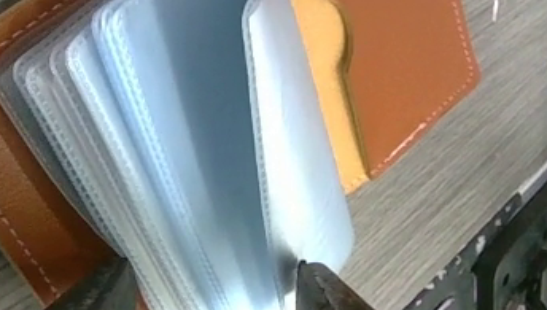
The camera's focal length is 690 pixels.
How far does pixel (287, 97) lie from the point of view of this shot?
5.8 inches
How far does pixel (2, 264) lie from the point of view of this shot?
5.3 inches
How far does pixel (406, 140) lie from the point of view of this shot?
8.7 inches
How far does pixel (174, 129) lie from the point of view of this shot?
5.1 inches
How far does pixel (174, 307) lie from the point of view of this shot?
5.7 inches
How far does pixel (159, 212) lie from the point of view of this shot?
5.2 inches
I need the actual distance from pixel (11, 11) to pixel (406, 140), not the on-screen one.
5.3 inches
